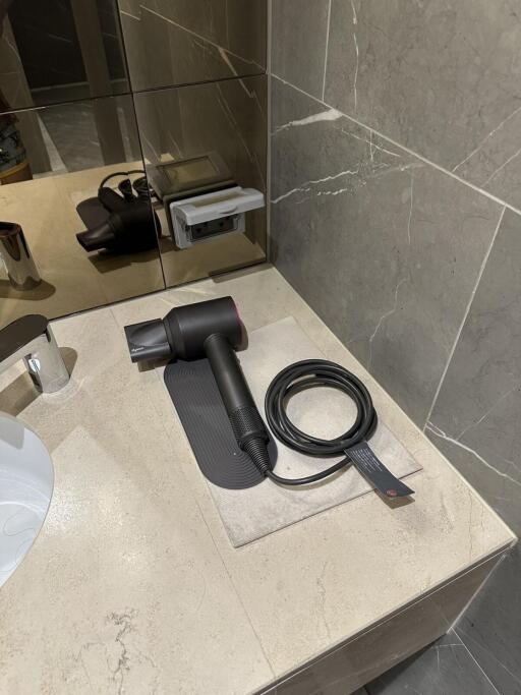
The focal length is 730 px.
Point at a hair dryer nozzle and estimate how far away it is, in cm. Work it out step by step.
Location: (148, 341)
Opposite edges: (125, 333), (171, 349)
Apparent size = √((171 - 125)² + (349 - 333)²) = 49 px
Real size ≈ 6.4 cm
Depth = focal length · real size / apparent size = 730 · 6.4 / 49 = 95.3 cm
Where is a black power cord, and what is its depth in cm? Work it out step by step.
Location: (305, 441)
Opposite edges: (314, 481), (319, 359)
Apparent size = √((319 - 314)² + (481 - 359)²) = 122 px
Real size ≈ 15.4 cm
Depth = focal length · real size / apparent size = 730 · 15.4 / 122 = 92.1 cm
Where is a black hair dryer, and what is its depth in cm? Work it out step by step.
Location: (219, 350)
Opposite edges: (170, 311), (270, 470)
Apparent size = √((270 - 170)² + (470 - 311)²) = 188 px
Real size ≈ 24.8 cm
Depth = focal length · real size / apparent size = 730 · 24.8 / 188 = 96.3 cm
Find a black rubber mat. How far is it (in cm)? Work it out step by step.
Location: (210, 426)
Opposite edges: (176, 362), (243, 488)
Apparent size = √((243 - 176)² + (488 - 362)²) = 143 px
Real size ≈ 18.0 cm
Depth = focal length · real size / apparent size = 730 · 18.0 / 143 = 91.9 cm
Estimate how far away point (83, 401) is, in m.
0.954
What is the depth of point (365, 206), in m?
0.899
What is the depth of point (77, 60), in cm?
89.9
